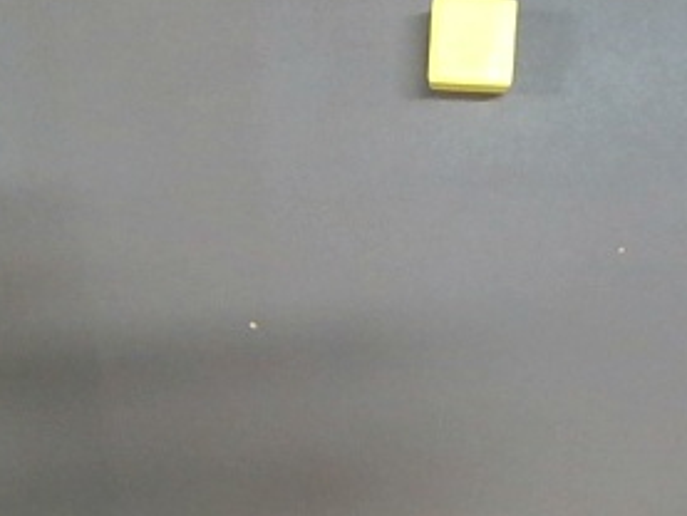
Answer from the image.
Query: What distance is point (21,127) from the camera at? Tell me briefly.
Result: Somewhere near 0.65 m.
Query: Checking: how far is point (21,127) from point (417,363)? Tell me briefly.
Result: Roughly 0.30 m.
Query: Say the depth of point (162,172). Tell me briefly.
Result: 0.64 m from the camera.
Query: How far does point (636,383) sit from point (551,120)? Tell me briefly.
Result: Close to 0.18 m.
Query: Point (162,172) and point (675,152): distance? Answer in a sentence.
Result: My estimate is 0.33 m.
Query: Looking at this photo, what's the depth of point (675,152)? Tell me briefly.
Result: Somewhere near 0.60 m.
